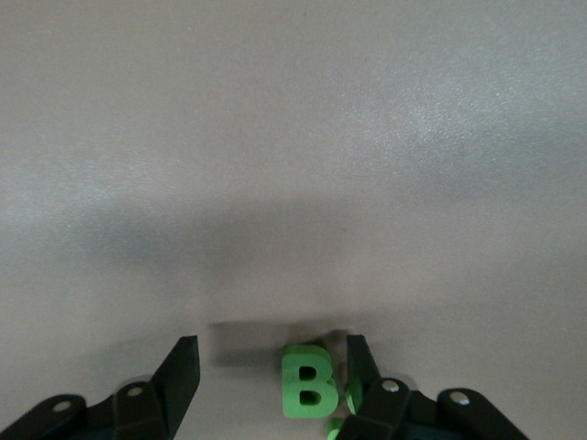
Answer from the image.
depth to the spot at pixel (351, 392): 14.1 centimetres
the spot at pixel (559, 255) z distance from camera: 15.2 centimetres
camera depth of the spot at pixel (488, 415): 9.5 centimetres
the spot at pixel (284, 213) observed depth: 15.6 centimetres
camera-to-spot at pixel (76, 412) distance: 10.1 centimetres
